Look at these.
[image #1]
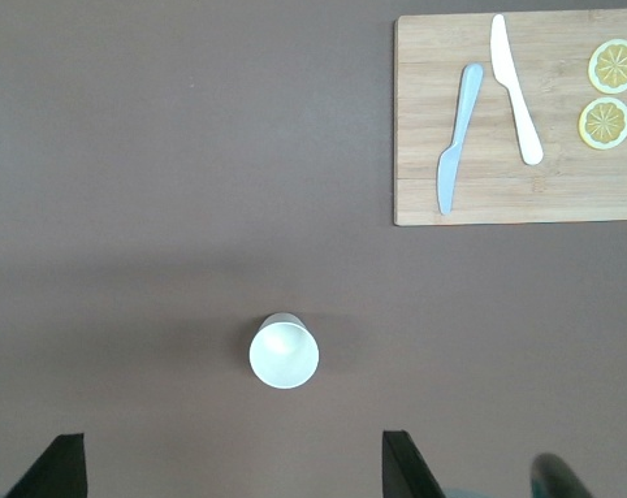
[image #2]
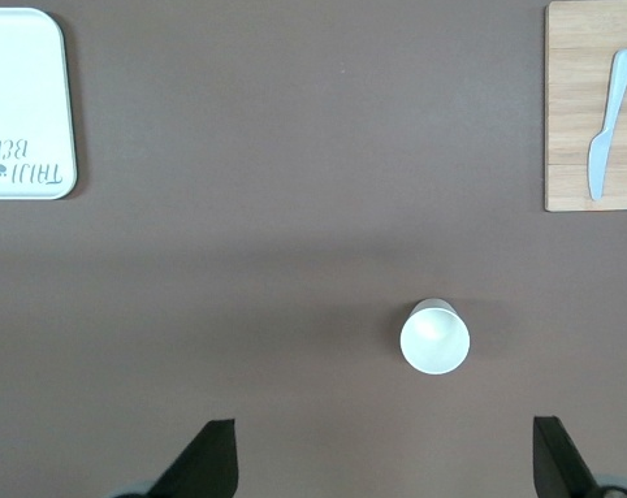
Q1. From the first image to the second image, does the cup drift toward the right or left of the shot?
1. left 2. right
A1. 2.

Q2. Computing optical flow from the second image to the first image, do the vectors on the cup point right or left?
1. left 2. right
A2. 1.

